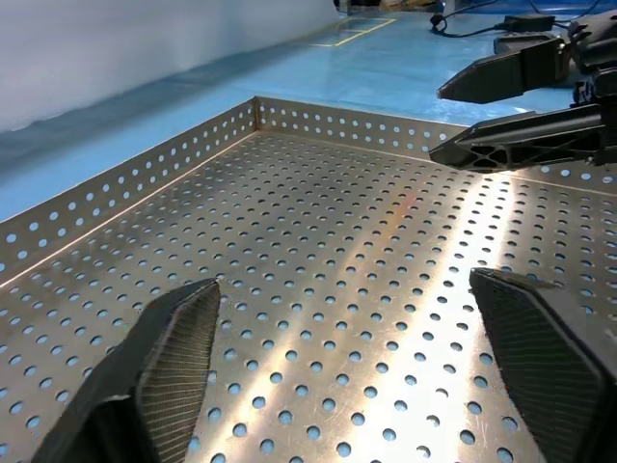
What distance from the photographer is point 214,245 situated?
0.928 ft

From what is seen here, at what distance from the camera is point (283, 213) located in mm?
312

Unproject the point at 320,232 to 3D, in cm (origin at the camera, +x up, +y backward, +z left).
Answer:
(0.2, -28.9, -0.9)

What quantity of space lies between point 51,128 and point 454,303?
0.54 m

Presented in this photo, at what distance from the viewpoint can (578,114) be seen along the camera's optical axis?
0.18 m

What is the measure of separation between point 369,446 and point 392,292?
0.09 m

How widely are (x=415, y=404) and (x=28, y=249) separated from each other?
0.28m

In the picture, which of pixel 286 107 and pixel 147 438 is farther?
pixel 286 107

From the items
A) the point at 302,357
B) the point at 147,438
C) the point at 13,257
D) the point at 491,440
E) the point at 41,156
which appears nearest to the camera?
the point at 147,438

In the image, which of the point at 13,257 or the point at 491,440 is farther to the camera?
the point at 13,257

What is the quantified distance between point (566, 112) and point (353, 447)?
192 millimetres

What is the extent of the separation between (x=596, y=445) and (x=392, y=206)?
259mm

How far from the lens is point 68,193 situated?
0.29m

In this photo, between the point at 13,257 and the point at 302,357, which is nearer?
the point at 302,357

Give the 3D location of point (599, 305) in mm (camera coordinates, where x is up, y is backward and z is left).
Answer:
(-41, -222, -174)

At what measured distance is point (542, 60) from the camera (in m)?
0.21

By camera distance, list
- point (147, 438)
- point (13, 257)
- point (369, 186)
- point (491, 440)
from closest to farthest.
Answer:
point (147, 438)
point (491, 440)
point (13, 257)
point (369, 186)

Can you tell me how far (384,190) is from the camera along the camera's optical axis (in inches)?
13.10

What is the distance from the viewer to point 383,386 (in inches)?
7.40

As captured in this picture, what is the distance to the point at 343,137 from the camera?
0.41m

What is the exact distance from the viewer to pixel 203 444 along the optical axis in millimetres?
170

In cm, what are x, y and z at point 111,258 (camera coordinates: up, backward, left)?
(-1.7, -27.5, 14.4)

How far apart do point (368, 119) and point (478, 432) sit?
1.019 ft
